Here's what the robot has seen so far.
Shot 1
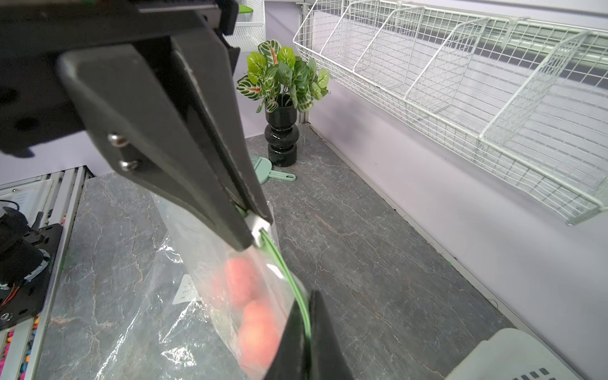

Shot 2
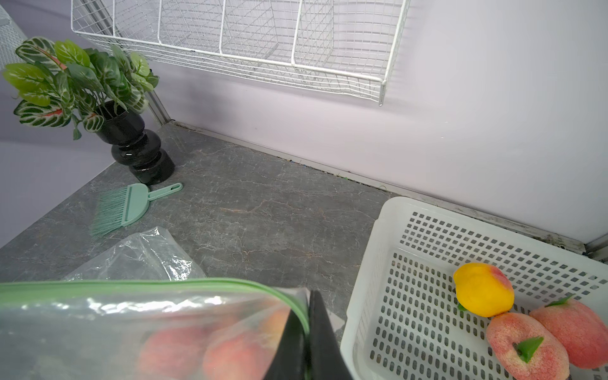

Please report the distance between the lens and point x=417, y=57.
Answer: Estimated at 33.1 centimetres.
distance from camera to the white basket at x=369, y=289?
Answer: Depth: 29.2 centimetres.
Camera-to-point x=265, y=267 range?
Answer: 41.2 centimetres.
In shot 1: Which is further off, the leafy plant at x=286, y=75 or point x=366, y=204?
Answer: It would be point x=366, y=204.
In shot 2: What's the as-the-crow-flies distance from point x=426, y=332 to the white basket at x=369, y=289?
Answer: ~14.1 centimetres
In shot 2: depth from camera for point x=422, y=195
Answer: Maybe 49.1 centimetres.
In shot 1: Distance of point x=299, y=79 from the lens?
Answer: Close to 48.1 centimetres.
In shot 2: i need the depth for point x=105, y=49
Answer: Close to 39.2 centimetres.
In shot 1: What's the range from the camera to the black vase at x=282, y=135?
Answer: Around 60.0 centimetres.
